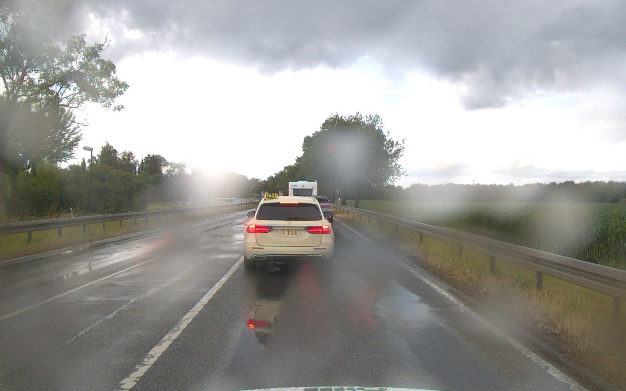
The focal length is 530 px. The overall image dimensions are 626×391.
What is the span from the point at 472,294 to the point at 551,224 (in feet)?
55.9

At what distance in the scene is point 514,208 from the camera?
31.8 m

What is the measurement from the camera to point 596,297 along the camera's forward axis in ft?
24.0

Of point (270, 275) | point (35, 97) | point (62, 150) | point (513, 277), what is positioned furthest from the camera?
point (62, 150)

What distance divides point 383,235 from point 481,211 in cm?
1597

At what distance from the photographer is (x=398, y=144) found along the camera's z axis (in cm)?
6110

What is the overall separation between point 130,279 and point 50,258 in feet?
30.3

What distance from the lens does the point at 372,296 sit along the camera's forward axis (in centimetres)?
803

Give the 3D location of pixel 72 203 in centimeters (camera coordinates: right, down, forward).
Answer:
(-2326, 102, 4977)

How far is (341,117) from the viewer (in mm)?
65602

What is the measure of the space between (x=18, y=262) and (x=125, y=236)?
7.85 m

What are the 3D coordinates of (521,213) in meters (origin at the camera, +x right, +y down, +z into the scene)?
(10.15, 0.99, 26.23)

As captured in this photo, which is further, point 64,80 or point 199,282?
point 64,80

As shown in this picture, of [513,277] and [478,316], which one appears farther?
[513,277]

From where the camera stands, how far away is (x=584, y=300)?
22.6 feet

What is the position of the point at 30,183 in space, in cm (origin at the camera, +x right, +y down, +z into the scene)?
(-2704, -79, 4953)

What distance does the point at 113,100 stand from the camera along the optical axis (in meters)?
27.0

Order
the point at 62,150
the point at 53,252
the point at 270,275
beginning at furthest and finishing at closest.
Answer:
the point at 62,150 → the point at 53,252 → the point at 270,275

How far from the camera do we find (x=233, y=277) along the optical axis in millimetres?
9819

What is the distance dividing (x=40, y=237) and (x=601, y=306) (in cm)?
1755

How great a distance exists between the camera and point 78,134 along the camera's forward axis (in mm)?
62716

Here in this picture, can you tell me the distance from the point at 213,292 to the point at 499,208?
26.3m

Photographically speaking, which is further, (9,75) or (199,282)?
(9,75)
